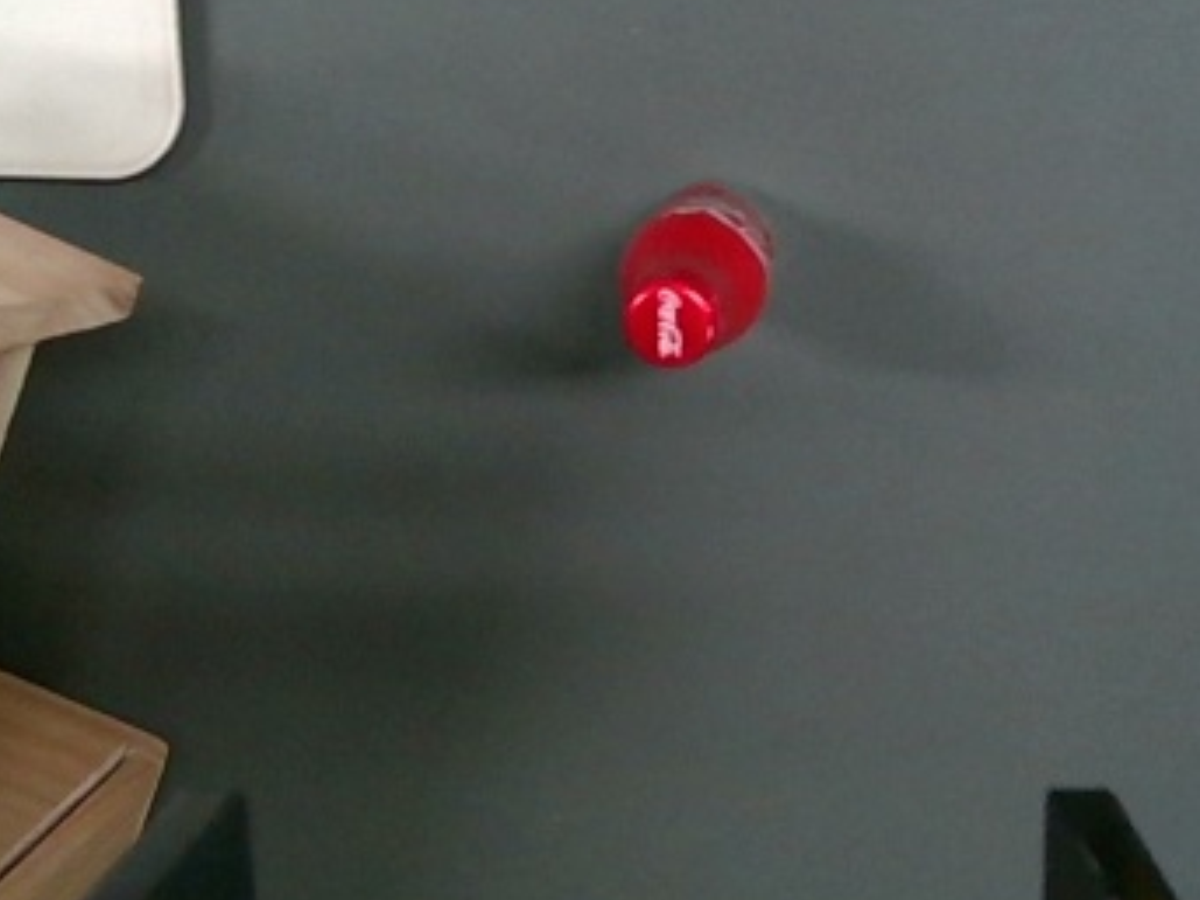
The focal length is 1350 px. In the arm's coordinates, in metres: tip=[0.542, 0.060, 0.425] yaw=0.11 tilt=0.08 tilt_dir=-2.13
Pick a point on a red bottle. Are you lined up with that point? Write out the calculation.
Red bottle: pixel (690, 281)
Where the gripper would land: (753, 278)
Offset right in the image ≈ -0.012 m
Offset up in the image ≈ 0.025 m
Image right, in the arm's axes = (cos(yaw), sin(yaw)) = (cos(0.11), sin(0.11)) = (0.994, 0.110)
Image up, in the arm's axes = (-sin(yaw), cos(yaw)) = (-0.110, 0.994)
Move = offset right × image right + offset up × image up = -0.012 × (0.994, 0.110) + 0.025 × (-0.110, 0.994) = (-0.015, 0.024) m
New position = tip + move = (0.542, 0.060) + (-0.015, 0.024) = (0.527, 0.084) m
Distance to move = √((-0.015)² + 0.024²) = 0.028 m
Lined up (within 0.02 m)? 0.028 ≥ 0.02, so no
